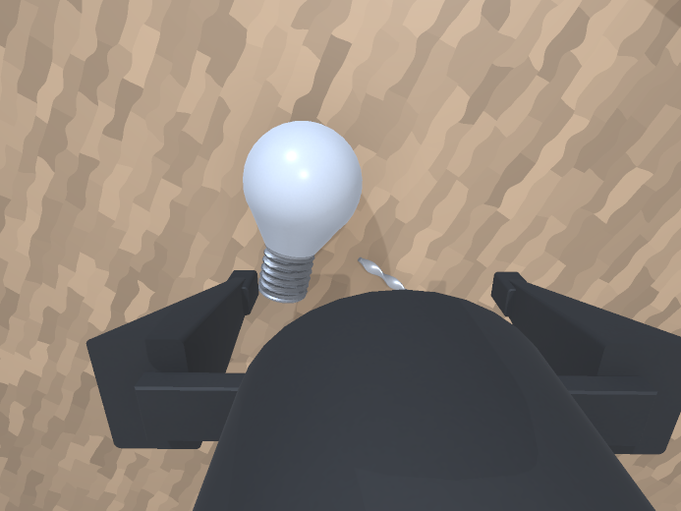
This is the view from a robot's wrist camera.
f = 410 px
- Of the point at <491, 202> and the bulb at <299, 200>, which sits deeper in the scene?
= point at <491, 202>
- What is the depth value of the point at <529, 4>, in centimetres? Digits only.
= 18.2
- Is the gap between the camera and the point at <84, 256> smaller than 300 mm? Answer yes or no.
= Yes.
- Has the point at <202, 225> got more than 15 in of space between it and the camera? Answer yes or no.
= No.
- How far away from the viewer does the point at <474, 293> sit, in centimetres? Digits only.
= 23.7
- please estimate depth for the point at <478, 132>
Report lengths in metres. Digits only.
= 0.204
